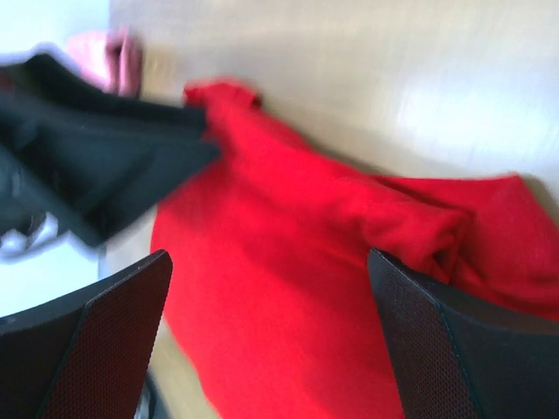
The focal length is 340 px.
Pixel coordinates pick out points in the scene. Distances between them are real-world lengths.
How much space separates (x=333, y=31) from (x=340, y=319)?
0.134 metres

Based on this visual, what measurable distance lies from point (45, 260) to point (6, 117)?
658 mm

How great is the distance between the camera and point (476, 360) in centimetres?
6.7

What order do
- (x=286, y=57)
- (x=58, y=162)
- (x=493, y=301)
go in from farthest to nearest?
(x=286, y=57) → (x=58, y=162) → (x=493, y=301)

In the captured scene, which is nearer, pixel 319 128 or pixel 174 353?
pixel 319 128

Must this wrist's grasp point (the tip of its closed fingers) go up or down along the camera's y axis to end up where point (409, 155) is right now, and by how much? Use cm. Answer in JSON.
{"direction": "up", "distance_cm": 4.2}

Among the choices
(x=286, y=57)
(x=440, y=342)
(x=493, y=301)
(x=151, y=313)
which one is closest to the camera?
(x=440, y=342)

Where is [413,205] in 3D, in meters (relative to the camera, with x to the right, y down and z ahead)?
(0.046, -0.002, 0.119)

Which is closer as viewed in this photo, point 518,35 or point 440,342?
point 440,342

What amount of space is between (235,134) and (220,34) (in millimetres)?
99

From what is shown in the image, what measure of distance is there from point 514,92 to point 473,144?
1.9 cm

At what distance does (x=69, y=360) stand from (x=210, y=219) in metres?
0.160

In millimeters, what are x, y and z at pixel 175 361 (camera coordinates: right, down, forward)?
(-118, 166, 376)

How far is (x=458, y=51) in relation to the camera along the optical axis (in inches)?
4.64

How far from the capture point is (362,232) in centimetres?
13.8

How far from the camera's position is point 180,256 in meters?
0.263

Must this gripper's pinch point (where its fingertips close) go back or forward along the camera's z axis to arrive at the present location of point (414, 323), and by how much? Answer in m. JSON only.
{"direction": "back", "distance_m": 0.050}

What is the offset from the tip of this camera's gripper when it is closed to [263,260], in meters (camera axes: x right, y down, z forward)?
(-0.004, 0.008, 0.043)

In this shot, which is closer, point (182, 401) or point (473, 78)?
point (473, 78)

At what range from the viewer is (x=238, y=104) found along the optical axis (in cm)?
20.9

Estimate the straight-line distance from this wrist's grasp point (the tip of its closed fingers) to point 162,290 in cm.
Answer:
4.5

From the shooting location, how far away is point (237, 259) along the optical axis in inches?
8.32

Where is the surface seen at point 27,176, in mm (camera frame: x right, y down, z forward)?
(-114, -16, 152)

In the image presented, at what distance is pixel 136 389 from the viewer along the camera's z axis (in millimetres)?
113

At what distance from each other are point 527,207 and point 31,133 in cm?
19.7

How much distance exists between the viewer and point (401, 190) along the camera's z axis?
0.131m

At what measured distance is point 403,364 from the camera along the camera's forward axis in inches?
4.30
